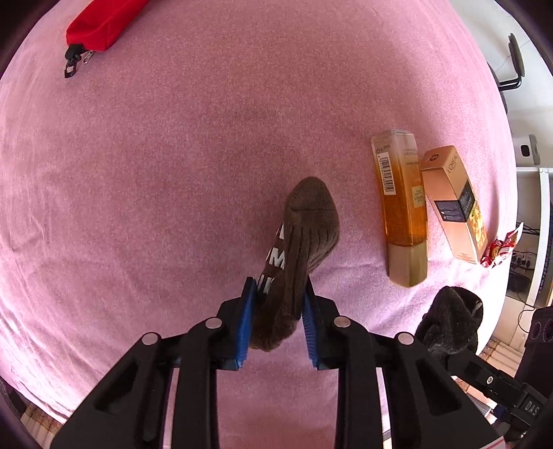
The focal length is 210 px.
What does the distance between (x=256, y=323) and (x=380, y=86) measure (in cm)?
19.8

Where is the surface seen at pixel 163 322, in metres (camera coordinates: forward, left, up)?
(0.123, 0.079, -0.063)

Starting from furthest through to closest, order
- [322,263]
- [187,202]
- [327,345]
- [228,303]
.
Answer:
[322,263], [187,202], [228,303], [327,345]

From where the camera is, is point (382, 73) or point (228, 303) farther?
point (382, 73)

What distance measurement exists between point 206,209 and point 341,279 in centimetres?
10.3

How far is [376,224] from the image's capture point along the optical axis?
0.145 m

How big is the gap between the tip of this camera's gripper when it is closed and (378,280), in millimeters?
84

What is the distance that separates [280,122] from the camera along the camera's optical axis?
0.121 meters

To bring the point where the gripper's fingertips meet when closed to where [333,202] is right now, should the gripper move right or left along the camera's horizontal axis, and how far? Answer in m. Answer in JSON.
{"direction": "right", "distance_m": 0.034}

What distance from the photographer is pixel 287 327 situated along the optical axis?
0.349ft

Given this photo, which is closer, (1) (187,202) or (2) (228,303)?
(2) (228,303)

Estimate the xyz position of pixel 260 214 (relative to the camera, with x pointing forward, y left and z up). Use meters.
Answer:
(0.127, 0.010, 0.010)

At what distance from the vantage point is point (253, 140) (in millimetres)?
119

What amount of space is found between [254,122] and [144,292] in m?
0.131

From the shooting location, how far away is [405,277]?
13.3cm

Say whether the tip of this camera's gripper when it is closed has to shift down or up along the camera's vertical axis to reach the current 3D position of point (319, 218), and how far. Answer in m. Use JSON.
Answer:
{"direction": "up", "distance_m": 0.042}

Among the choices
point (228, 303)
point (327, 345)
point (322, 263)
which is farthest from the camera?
point (322, 263)

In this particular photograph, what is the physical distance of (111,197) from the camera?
0.343 feet

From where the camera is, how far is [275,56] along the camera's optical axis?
0.367 feet

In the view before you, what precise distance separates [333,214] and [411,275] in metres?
0.078

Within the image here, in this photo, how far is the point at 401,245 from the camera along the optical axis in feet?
0.432

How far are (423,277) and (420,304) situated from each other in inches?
2.48

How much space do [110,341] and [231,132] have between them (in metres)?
0.184

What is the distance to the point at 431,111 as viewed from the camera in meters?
0.144

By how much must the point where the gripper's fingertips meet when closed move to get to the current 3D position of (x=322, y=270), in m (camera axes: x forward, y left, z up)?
(0.010, -0.031, 0.008)

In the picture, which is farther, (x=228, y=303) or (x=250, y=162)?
(x=250, y=162)

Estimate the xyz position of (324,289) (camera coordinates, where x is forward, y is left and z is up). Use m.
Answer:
(0.143, -0.033, -0.041)
